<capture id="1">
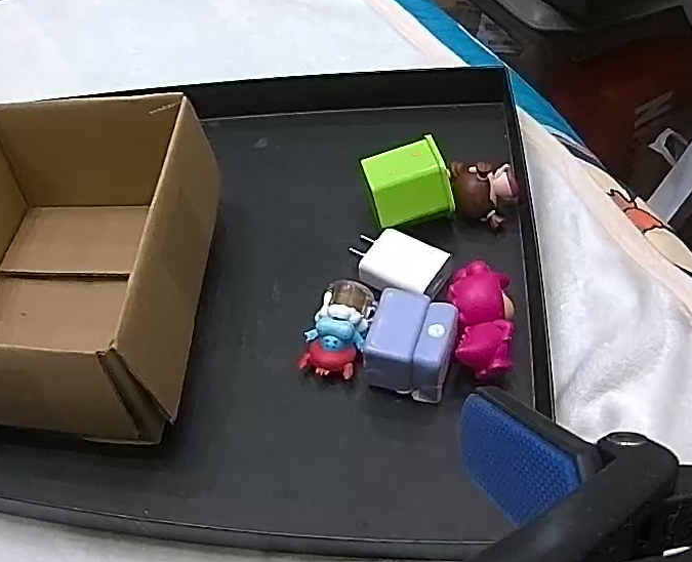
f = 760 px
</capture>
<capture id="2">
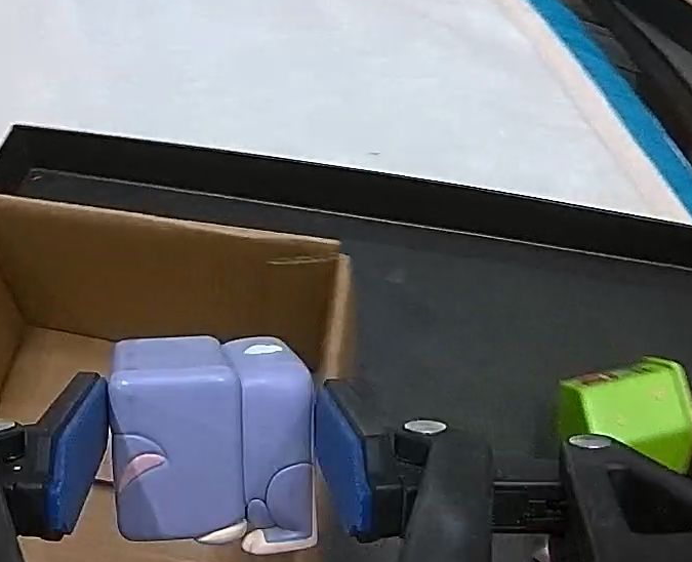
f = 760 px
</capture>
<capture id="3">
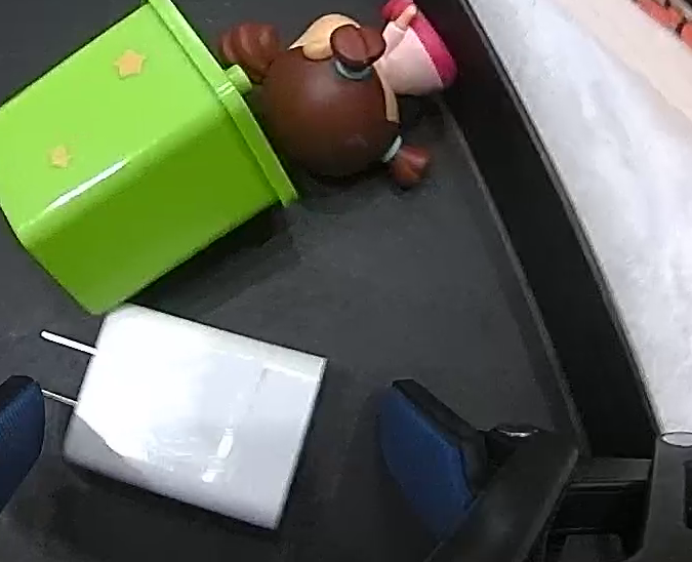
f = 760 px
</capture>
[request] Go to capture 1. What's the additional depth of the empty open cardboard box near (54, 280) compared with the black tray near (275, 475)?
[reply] The empty open cardboard box near (54, 280) sits 8.7cm further back.
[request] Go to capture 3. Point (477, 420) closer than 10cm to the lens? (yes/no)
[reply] no
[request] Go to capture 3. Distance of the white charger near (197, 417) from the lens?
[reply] 14.4cm, roughly.
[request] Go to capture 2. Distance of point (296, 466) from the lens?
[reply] 13.5cm.
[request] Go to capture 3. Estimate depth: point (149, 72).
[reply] 13.1cm or so.
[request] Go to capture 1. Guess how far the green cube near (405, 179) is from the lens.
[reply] Estimated at 45.6cm.
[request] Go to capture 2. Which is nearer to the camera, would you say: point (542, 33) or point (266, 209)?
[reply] Point (266, 209) sits closer.
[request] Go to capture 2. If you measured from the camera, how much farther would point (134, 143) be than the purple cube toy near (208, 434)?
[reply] Depth difference is 24.4cm.
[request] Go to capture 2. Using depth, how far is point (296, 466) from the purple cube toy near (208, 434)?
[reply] The distance is about 1.7cm.
